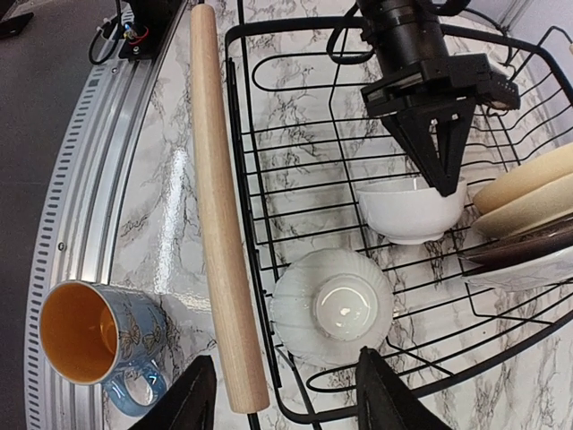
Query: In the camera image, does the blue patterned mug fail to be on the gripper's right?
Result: yes
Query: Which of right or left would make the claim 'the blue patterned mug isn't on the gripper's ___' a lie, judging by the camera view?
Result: left
